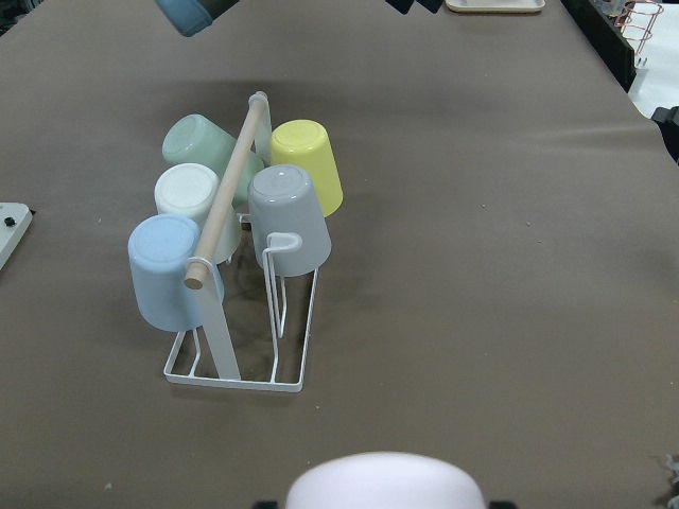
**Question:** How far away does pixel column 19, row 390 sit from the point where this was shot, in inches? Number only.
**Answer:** 18

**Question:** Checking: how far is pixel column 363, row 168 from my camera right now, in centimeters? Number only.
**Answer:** 70

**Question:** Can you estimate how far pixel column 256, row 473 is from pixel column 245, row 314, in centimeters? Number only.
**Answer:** 17

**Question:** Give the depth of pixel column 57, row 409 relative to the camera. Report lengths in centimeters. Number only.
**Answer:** 45

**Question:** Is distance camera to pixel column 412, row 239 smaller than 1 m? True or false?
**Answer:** True

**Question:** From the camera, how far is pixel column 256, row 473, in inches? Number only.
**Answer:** 16

